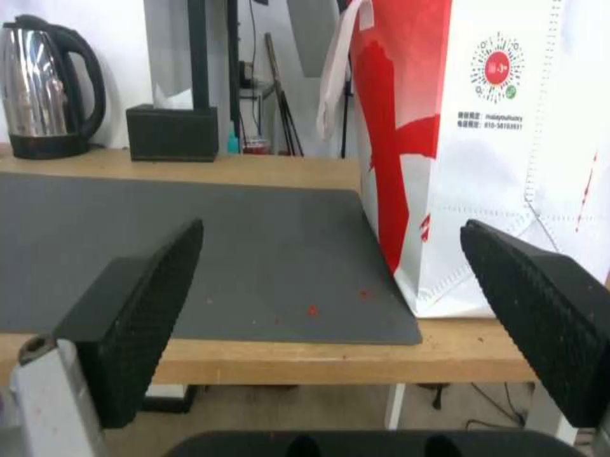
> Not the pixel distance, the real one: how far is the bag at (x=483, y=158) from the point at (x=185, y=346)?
about 0.302 meters
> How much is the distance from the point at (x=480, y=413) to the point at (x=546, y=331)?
about 1.438 meters
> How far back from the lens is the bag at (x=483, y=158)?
about 0.285 meters
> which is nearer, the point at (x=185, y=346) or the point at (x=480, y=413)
the point at (x=185, y=346)
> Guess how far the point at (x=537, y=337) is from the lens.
about 0.085 meters
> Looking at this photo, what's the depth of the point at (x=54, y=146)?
about 0.737 meters
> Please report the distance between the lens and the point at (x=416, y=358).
about 0.281 meters
